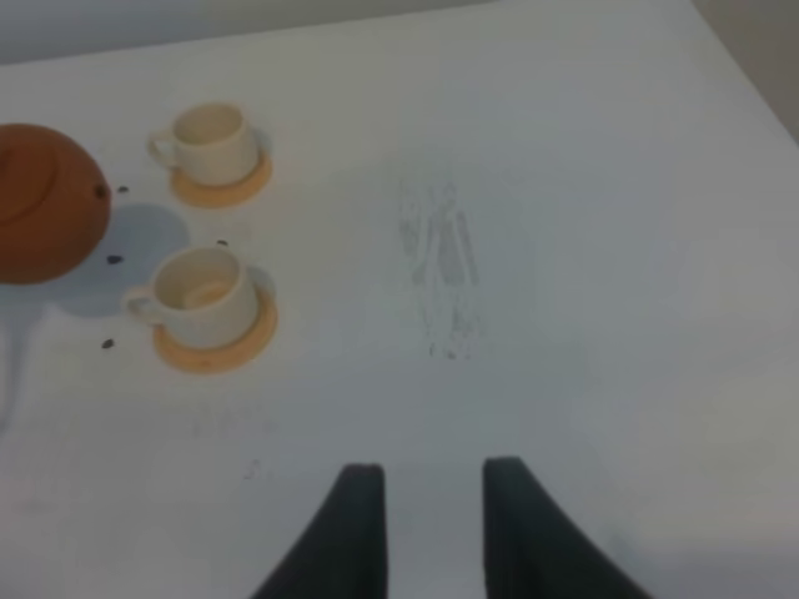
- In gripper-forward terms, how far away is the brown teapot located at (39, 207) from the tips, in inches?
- About 9.3 inches
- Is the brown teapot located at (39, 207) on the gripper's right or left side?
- Left
